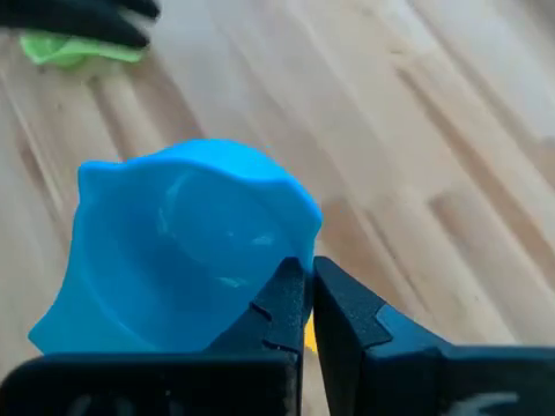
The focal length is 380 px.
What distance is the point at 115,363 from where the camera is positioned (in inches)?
1.33

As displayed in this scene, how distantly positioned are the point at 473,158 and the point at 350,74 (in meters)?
0.13

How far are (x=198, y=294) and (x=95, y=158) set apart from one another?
12.33 inches

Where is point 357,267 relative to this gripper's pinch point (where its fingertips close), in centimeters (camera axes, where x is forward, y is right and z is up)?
(21.1, 5.9, -3.2)

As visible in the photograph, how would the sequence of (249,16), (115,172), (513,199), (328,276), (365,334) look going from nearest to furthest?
1. (365,334)
2. (328,276)
3. (115,172)
4. (513,199)
5. (249,16)

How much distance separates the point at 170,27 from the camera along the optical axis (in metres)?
0.39

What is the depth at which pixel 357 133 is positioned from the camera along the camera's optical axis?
0.34 m

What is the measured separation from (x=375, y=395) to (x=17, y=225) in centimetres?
44.7

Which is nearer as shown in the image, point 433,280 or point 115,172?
point 115,172

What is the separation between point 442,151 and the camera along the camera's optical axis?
0.32m

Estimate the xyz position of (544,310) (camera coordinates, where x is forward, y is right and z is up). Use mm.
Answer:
(288, 206, -79)

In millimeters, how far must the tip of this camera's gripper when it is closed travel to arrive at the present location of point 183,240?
49

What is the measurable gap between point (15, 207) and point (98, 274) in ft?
1.17

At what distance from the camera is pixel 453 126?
320 mm

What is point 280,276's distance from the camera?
89 millimetres

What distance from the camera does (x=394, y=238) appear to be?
0.32 meters

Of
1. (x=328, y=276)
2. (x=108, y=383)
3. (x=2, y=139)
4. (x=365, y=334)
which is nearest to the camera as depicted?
(x=108, y=383)

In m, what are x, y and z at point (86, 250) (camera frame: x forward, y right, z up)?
(0.118, -0.061, -0.013)

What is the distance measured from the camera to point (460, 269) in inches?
11.97

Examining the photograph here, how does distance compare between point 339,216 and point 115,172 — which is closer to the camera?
point 115,172

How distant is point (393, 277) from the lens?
1.029ft

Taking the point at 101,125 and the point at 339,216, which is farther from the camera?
the point at 101,125

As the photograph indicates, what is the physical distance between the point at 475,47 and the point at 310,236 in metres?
0.31

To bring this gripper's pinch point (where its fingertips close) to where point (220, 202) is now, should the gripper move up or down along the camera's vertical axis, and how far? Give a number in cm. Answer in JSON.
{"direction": "up", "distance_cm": 2.0}

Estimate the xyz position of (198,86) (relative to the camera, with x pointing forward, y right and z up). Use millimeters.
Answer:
(374, -79, 122)

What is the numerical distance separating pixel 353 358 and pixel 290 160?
288 millimetres

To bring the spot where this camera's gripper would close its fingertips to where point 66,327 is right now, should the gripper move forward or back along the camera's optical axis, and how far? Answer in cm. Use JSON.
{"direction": "forward", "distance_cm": 1.8}
